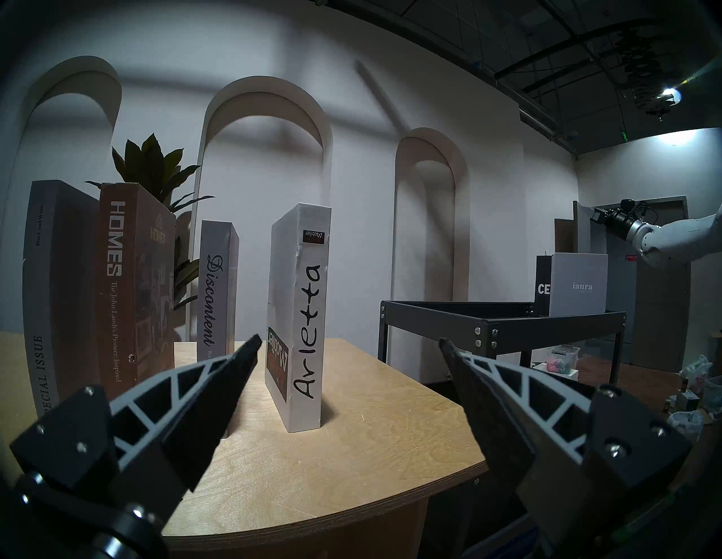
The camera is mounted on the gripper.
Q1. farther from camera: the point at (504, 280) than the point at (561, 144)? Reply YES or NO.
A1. NO

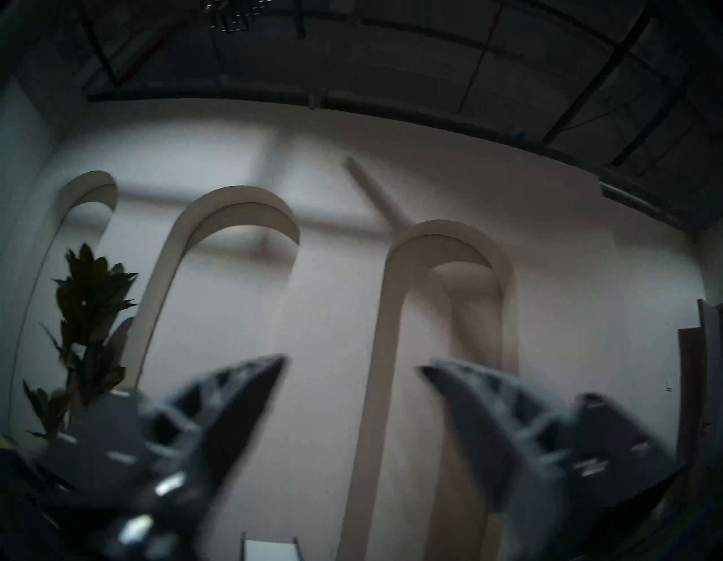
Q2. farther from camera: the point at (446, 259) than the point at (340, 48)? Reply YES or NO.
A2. NO

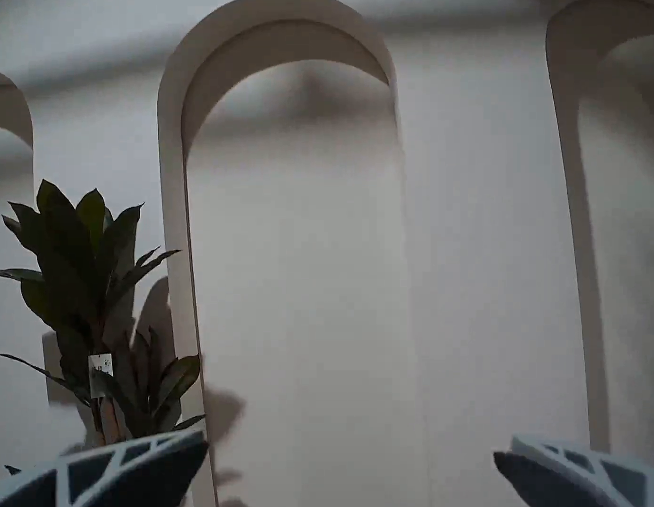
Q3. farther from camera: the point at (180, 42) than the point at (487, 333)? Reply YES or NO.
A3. YES

